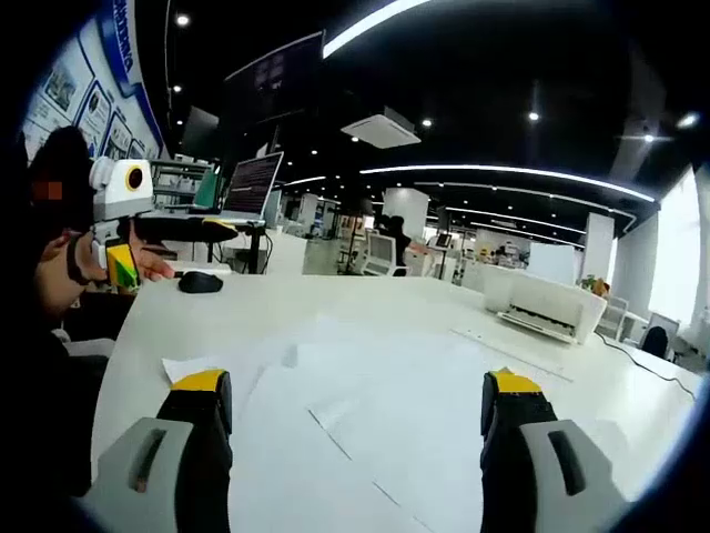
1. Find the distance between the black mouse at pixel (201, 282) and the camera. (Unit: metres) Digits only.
0.396
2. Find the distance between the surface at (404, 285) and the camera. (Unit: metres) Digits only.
0.835
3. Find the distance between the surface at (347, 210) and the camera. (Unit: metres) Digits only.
4.861
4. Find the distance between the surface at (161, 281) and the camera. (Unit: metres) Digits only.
0.386
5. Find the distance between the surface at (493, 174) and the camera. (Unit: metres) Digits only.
4.074
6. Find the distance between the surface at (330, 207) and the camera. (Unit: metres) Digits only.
5.107
